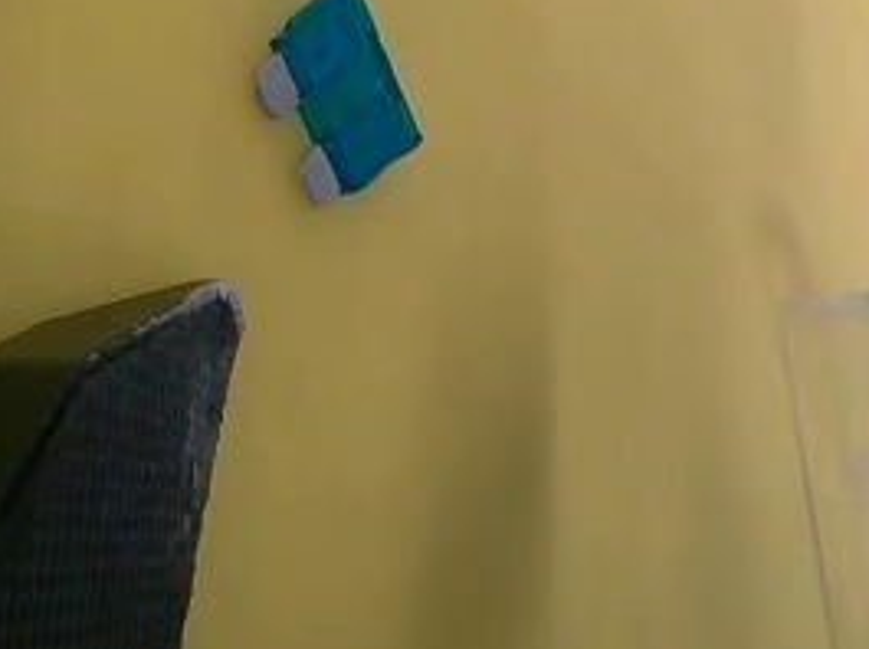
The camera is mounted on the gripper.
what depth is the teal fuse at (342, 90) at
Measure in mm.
123
